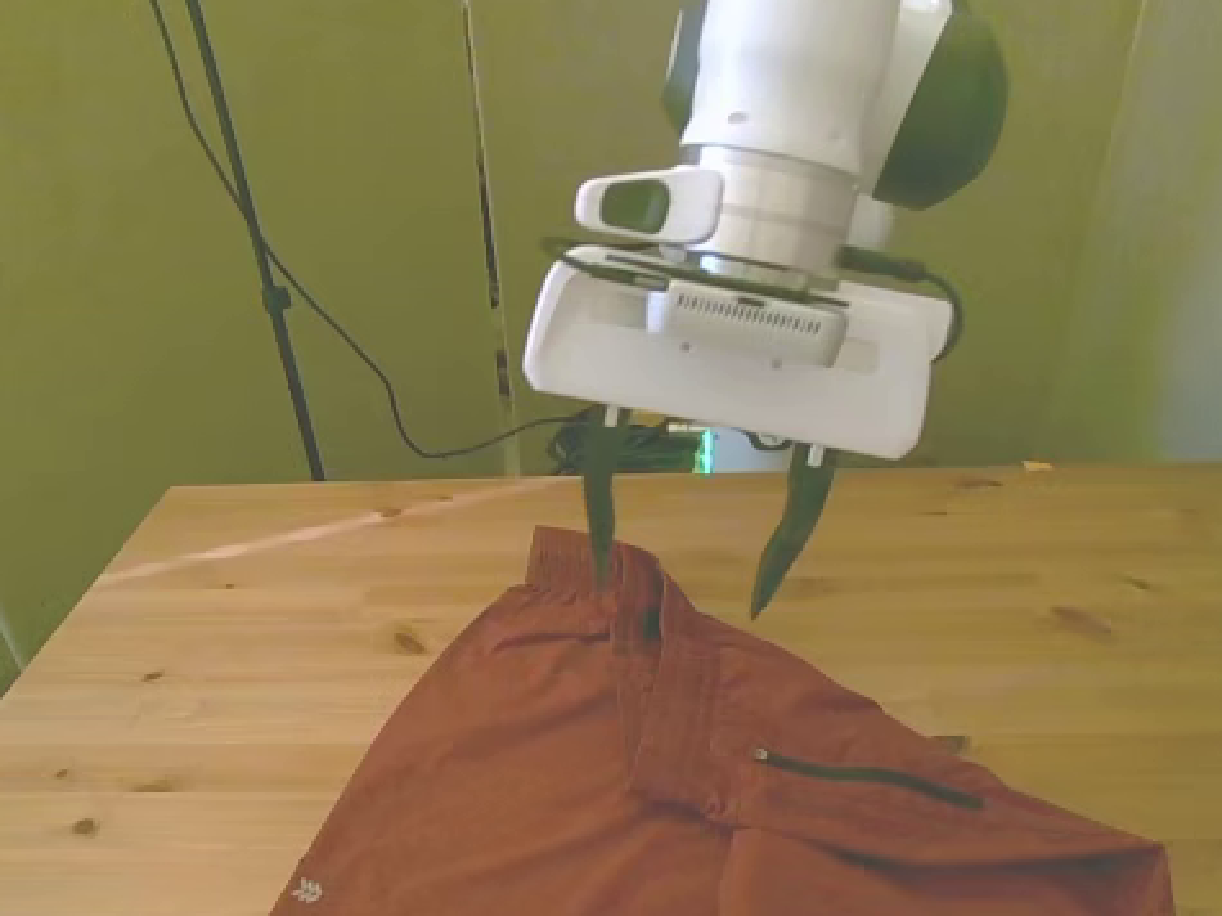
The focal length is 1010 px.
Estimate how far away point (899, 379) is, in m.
0.49
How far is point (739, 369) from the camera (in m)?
0.49
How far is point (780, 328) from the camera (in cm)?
48.9
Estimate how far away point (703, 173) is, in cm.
45.5
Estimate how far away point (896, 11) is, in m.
0.45
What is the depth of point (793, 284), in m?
0.48
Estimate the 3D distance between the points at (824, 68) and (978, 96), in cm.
12.4
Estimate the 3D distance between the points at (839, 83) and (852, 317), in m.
0.10
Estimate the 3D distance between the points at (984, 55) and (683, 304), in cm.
20.5
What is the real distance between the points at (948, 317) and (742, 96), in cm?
14.7
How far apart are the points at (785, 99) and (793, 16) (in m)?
0.03
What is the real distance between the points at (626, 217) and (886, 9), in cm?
14.2
